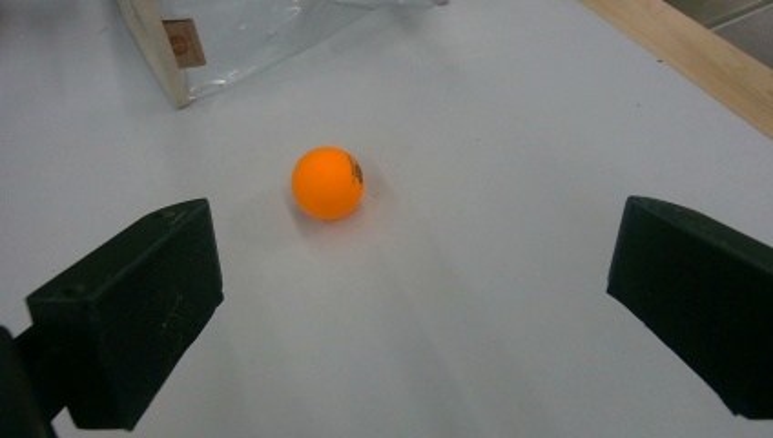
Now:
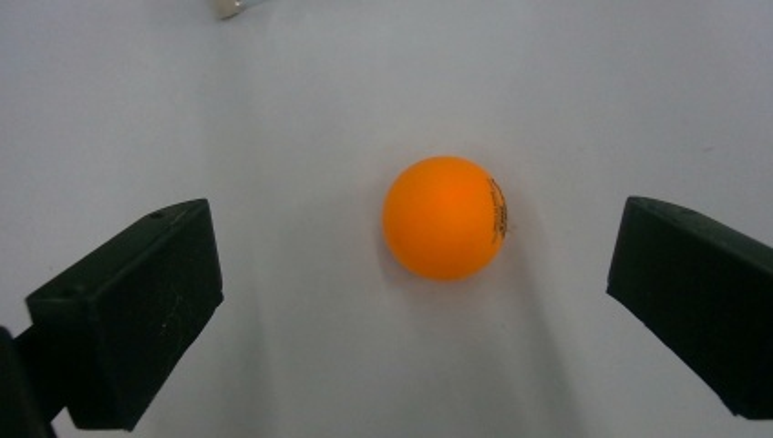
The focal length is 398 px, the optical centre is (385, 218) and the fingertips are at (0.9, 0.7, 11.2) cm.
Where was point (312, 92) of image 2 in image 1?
[243, 139]
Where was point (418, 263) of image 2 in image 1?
[315, 205]
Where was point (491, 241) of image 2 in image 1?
[352, 182]
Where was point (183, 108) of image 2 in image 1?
[153, 161]
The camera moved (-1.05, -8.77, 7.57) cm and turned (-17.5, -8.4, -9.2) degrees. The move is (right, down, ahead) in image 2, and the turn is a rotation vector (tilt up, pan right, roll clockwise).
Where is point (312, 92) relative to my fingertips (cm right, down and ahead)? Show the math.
In image 1: (243, 139)
Lens distortion: small
With the camera's turn undone = (243, 139) rotated by (17.5, 8.4, 9.2) degrees = (319, -13)
Disparity in y = -13 - 92 = -105 px
Pixels from centre = -13 - 218 = -231 px
Depth = (focal length × move down - pixels from centre × move ahead) / disparity = (398 × (-8.77) - (-231) × 7.57) / (-105) = (-3490.46 - (-1748.67)) / (-105) = -1741.79 / (-105) = 16.6 cm
Right of the camera = (x - centre x) × depth / focal length = (312 - 385) × 16.6 / 398 = -3.0 cm
Down from the camera = (y - centre y) × depth / focal length = (92 - 218) × 16.6 / 398 = -5.3 cm
From the fingertips = (right, down, depth) - fingertips = (-3.0, -5.3, 16.6) - (0.9, 0.7, 11.2) = (-3.9, -6.0, 5.4) cm
If I closed now, would that point be between the fingertips? no
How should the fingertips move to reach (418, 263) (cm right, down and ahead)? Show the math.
In image 1: (315, 205)
Lens distortion: small
With the camera's turn undone = (315, 205) rotated by (17.5, 8.4, 9.2) degrees = (385, 72)
Disparity in y = 72 - 263 = -191 px
Pixels from centre = 72 - 218 = -146 px
Depth = (focal length × move down - pixels from centre × move ahead) / disparity = (398 × (-8.77) - (-146) × 7.57) / (-191) = (-3490.46 - (-1105.22)) / (-191) = -2385.24 / (-191) = 12.5 cm
Right of the camera = (x - centre x) × depth / focal length = (418 - 385) × 12.5 / 398 = 1.0 cm
Down from the camera = (y - centre y) × depth / focal length = (263 - 218) × 12.5 / 398 = 1.4 cm
From the fingertips = (right, down, depth) - fingertips = (1.0, 1.4, 12.5) - (0.9, 0.7, 11.2) = (0.1, 0.7, 1.3) cm
If I closed now, would that point be between the fingertips? maybe
